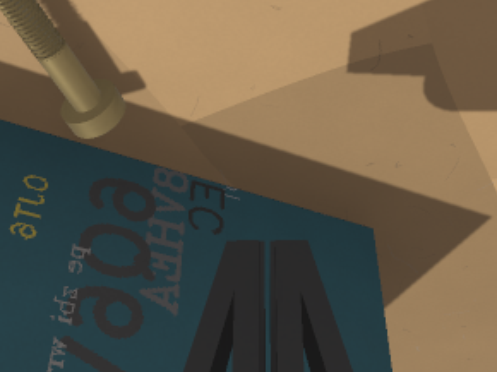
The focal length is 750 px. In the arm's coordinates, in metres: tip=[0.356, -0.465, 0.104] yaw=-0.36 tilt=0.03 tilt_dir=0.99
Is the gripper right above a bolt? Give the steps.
Bolt: at (29, 21)
Where the gripper would land: (264, 69)
Offset right in the image ~ -0.039 m
Offset up in the image ~ 0.018 m
Image right, in the arm's axes = (cos(yaw), sin(yaw)) = (cos(-0.36), sin(-0.36)) = (0.936, -0.352)
Image up, in the arm's axes = (-sin(yaw), cos(yaw)) = (0.352, 0.936)
Move = offset right * image right + offset up * image up = -0.039 * (0.936, -0.352) + 0.018 * (0.352, 0.936) = (-0.030, 0.031) m
Target = tip + move = (0.356, -0.465) + (-0.030, 0.031) = (0.326, -0.434) m
Distance to move = sqrt((-0.030)**2 + 0.031**2) = 0.043 m
Lined up (within 0.02 m)? 0.043 >= 0.02, so no
